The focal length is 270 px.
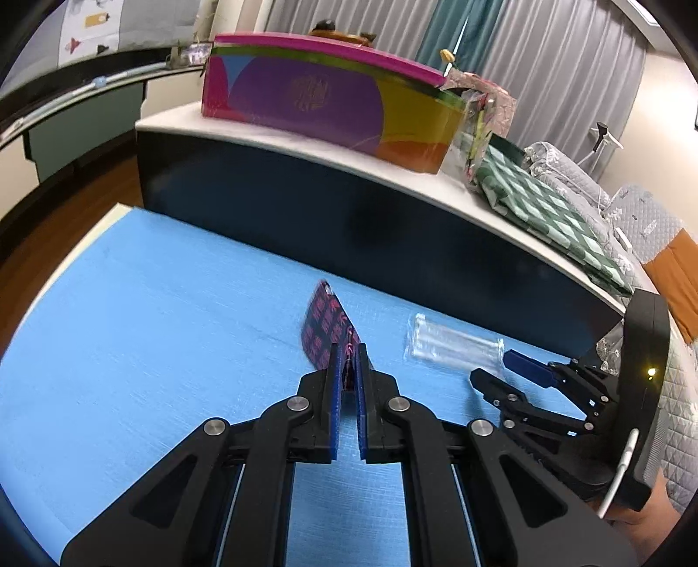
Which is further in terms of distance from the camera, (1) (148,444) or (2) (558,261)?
(2) (558,261)

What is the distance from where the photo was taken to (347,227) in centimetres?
20.6

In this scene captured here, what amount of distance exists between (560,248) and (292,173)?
0.245 meters

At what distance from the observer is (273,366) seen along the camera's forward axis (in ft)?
0.548

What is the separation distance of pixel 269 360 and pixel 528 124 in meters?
2.216

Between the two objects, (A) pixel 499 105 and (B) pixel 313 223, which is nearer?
(B) pixel 313 223

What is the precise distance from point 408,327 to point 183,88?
1.517 m

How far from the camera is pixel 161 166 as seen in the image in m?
0.194

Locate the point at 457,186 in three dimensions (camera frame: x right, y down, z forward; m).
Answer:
(0.095, -0.086, 0.212)

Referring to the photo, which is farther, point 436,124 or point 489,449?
point 436,124

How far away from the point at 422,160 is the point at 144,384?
26.1cm

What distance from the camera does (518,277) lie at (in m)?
0.200

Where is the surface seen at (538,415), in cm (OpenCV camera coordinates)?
(11.6, 8.0, 12.0)

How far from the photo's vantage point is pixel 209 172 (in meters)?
0.195

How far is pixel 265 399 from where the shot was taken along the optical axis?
150 millimetres

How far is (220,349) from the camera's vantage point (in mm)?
162

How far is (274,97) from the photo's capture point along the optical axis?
177 mm

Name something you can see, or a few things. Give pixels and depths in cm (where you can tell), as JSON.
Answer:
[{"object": "colourful box", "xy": [332, 114], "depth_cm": 18.0}, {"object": "pale shelf", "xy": [306, 140], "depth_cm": 19.0}, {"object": "green checked bag", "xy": [550, 214], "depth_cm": 25.8}, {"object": "clear bag", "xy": [476, 140]}, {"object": "blue mat", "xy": [153, 305], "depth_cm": 16.2}]
